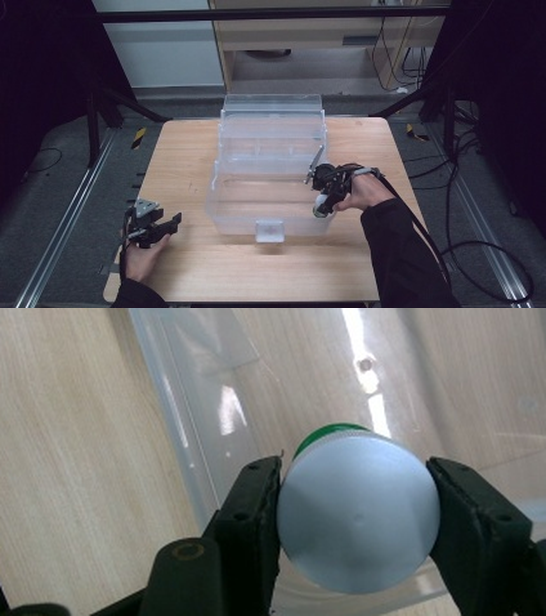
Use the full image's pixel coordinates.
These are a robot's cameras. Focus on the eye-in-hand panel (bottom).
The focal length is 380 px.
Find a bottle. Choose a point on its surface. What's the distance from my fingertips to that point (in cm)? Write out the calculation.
Where the fingertips would meet: pixel (351, 485), depth: about 11.2 cm
Bottle: pixel (357, 519), depth: about 8.8 cm
Forward = object depth - fingertip depth = 8.8 - 11.2 = -2.4 cm
Right of the fingertips: about 0.0 cm
Down from the fingertips: about 0.7 cm
Distance = sqrt(forward^2 + right^2 + down^2) = sqrt((-2.4)^2 + 0.0^2 + 0.7^2) = 2.5 cm
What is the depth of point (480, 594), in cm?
7.4
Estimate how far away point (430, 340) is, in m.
0.200
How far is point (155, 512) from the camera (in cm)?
20.3
